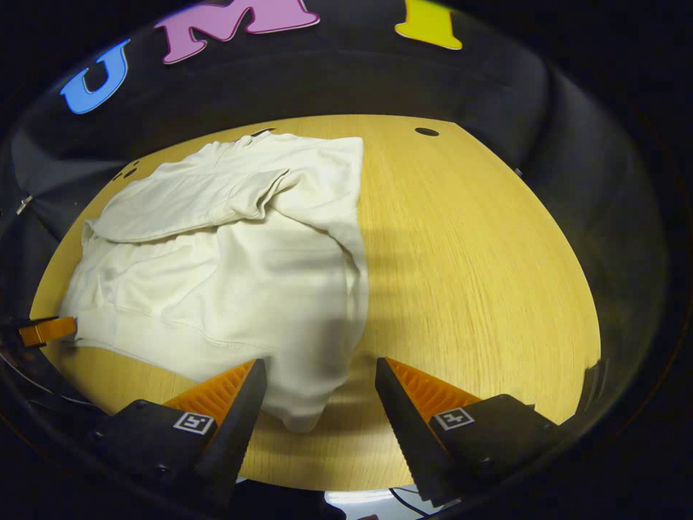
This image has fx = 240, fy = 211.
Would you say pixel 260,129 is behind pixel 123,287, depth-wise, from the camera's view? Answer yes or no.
yes
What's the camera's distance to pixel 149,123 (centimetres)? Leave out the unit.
37.1
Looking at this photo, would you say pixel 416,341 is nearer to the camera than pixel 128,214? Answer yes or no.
yes
